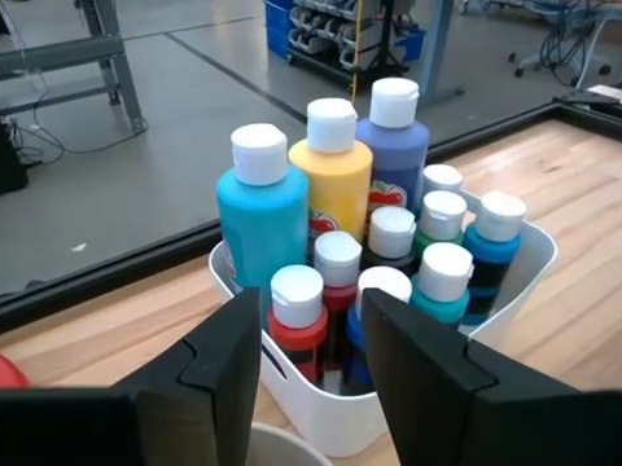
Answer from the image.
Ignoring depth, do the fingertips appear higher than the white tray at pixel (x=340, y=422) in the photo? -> yes
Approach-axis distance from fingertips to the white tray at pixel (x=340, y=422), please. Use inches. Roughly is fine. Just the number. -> 3
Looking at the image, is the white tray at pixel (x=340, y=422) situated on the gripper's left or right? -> right
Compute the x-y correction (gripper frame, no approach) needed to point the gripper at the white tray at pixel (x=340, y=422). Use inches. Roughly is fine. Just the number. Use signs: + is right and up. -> (1, -4)
